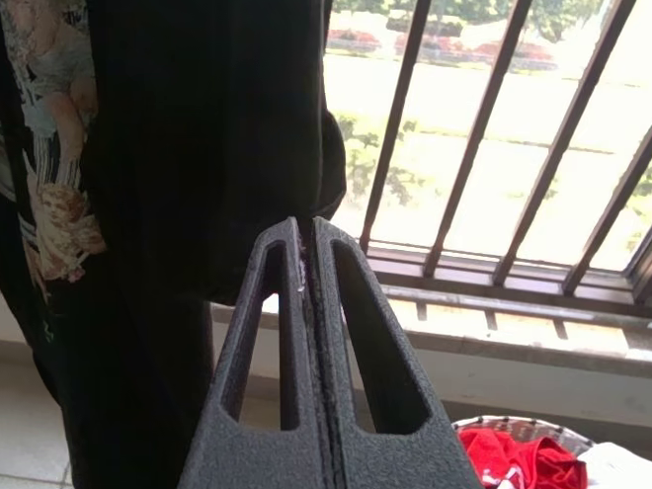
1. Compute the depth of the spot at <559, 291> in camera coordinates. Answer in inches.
46.9
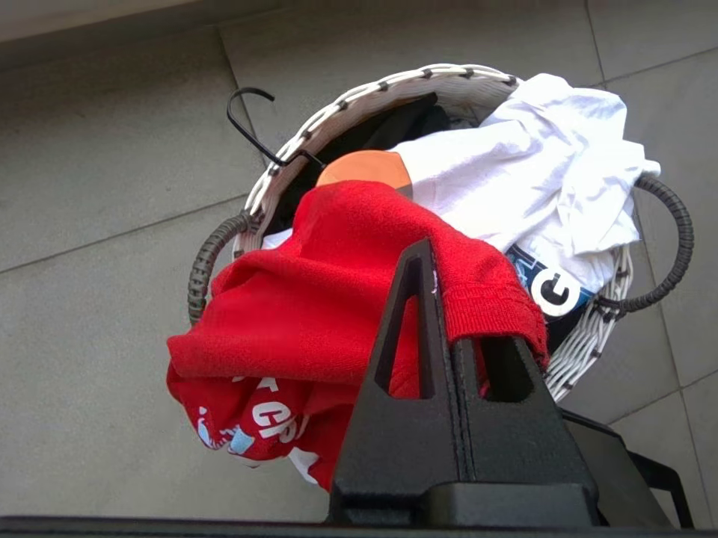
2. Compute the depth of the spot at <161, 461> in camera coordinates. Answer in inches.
28.8
